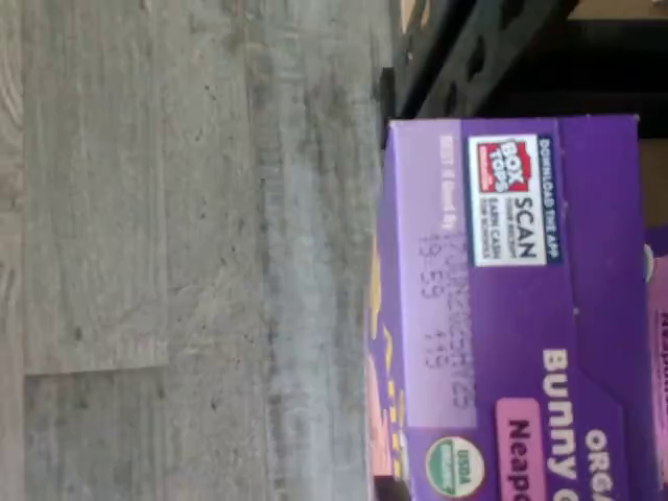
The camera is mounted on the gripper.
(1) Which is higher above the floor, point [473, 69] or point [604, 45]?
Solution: point [473, 69]
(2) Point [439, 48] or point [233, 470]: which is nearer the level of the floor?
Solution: point [233, 470]
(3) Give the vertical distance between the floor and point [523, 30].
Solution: approx. 242 millimetres
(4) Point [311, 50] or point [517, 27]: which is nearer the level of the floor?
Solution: point [311, 50]
